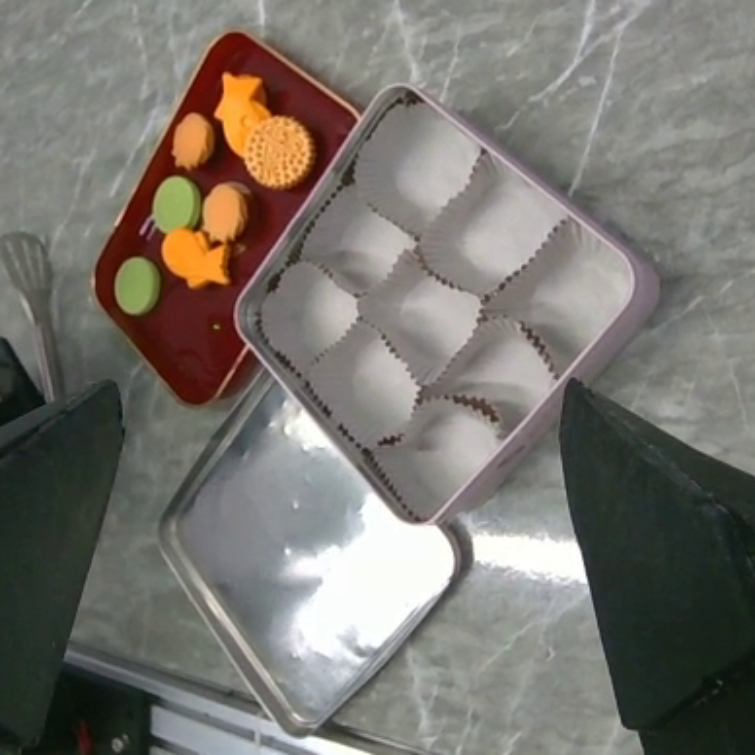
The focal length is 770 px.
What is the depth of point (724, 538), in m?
0.079
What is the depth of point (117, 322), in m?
0.590
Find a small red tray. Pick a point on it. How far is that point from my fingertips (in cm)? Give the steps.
Where the fingertips would meet: pixel (335, 402), depth ≈ 14.9 cm
Small red tray: pixel (189, 341), depth ≈ 56.8 cm
Forward = object depth - fingertip depth = 56.8 - 14.9 = 41.9 cm
Right of the fingertips ≈ -12.3 cm
Down from the fingertips ≈ 0.7 cm
Distance = √(forward² + right² + down²) = √(41.9² + (-12.3)² + 0.7²) = 43.7 cm
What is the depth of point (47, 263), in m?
0.672
